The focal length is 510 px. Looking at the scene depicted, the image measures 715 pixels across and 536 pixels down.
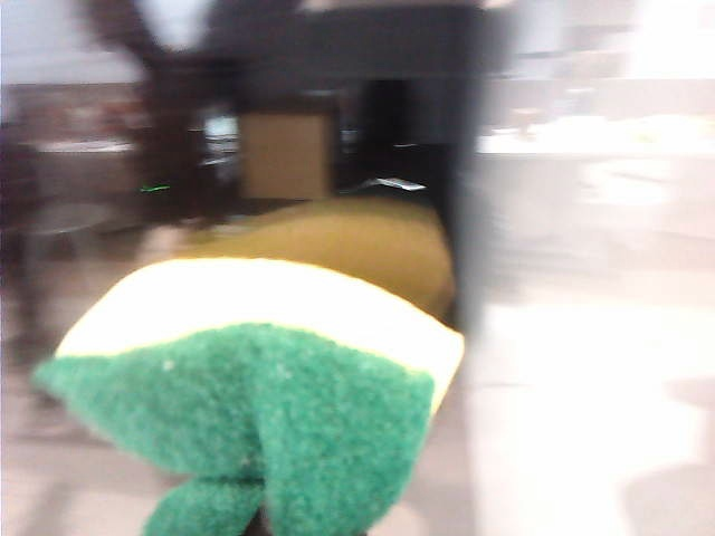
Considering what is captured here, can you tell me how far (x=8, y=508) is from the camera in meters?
0.76

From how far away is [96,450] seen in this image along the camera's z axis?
2.804ft

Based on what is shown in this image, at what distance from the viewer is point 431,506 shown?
75.4 centimetres

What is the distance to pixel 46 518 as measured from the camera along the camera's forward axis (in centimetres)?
74.0

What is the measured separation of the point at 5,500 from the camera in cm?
76.7

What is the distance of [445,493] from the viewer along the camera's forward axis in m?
0.78

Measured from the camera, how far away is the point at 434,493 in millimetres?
776

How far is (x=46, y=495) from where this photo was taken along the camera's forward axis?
77.8 cm
